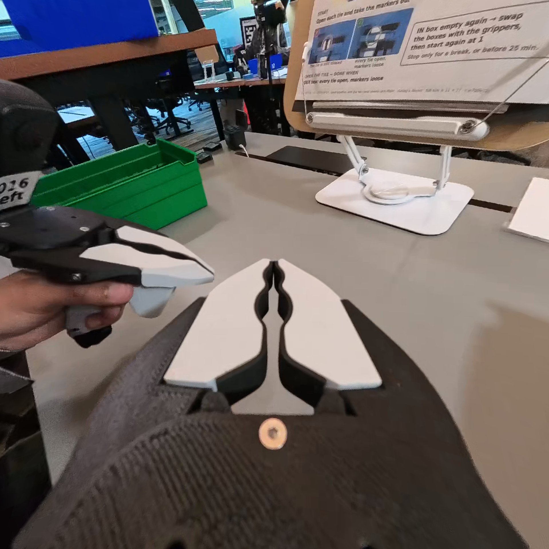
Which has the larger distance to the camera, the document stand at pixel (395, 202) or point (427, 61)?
the document stand at pixel (395, 202)
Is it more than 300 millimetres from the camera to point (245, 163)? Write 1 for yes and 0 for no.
1
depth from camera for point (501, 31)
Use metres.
0.200 metres
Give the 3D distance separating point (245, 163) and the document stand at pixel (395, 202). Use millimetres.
419 millimetres
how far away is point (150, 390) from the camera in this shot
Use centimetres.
6.2 centimetres
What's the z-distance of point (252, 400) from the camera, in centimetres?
21.1 centimetres
